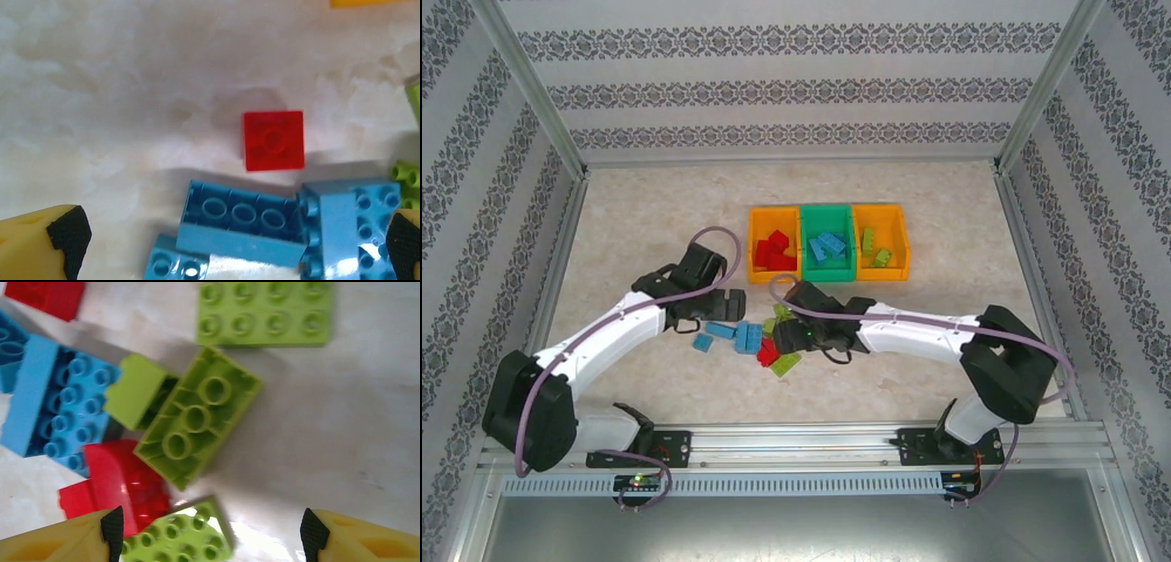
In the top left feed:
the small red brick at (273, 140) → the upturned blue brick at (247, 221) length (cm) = 4.5
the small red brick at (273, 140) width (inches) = 1.3
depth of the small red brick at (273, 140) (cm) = 16.3
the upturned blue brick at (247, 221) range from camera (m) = 0.161
